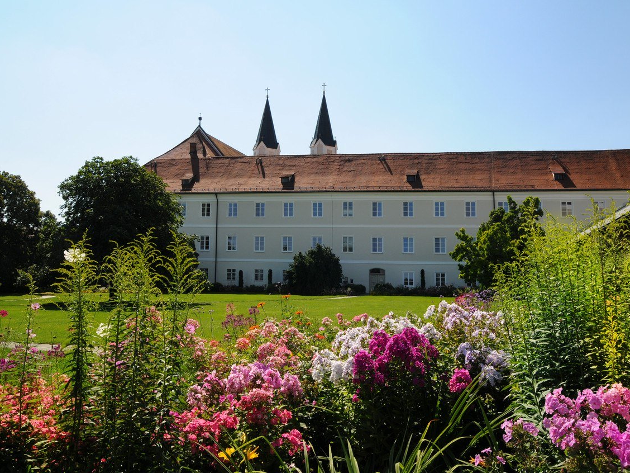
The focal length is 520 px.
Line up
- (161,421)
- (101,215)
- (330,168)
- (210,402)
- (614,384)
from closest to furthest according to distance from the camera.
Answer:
(614,384) → (161,421) → (210,402) → (101,215) → (330,168)

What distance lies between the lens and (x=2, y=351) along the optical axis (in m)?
6.54

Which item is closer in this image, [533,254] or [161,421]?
[161,421]

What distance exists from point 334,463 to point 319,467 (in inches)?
38.5

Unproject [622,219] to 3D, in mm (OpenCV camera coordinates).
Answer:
(3058, -169, 5112)

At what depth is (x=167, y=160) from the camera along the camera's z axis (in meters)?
47.5

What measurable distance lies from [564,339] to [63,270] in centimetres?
372

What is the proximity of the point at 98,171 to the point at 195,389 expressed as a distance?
2872 centimetres

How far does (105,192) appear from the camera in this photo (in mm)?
29192

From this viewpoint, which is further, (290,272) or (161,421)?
(290,272)

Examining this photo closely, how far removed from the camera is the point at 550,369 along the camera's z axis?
12.5 ft

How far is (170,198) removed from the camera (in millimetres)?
32290

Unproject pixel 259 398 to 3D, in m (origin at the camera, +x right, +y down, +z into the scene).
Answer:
(-0.40, 1.19, 3.78)

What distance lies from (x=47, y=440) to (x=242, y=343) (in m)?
2.94

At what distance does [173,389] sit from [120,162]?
29.2 meters

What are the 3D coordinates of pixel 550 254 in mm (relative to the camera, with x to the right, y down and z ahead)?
(2139, 160, 4674)

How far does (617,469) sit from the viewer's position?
247cm

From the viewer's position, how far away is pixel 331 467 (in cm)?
316

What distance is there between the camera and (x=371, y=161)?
1739 inches

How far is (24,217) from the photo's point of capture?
47.8 metres

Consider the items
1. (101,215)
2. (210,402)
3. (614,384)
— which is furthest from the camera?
(101,215)

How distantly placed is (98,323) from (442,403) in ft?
9.46
